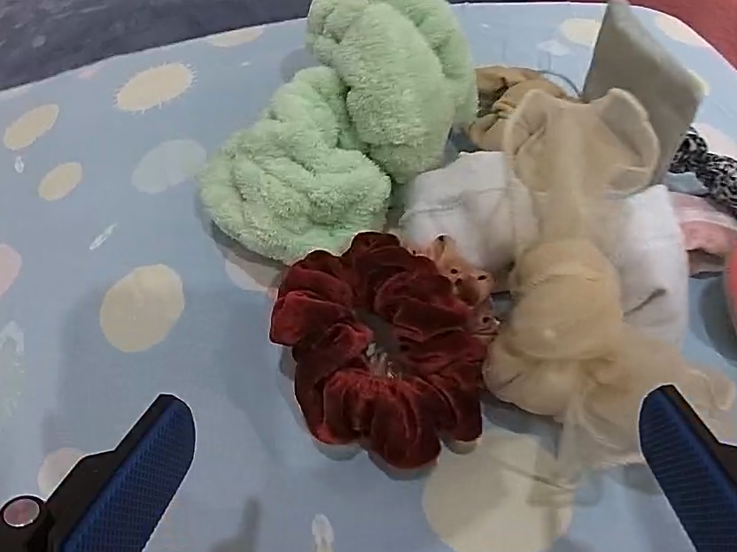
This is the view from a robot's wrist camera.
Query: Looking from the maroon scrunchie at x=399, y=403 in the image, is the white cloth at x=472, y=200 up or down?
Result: Up
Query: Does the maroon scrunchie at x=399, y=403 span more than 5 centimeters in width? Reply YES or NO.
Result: YES
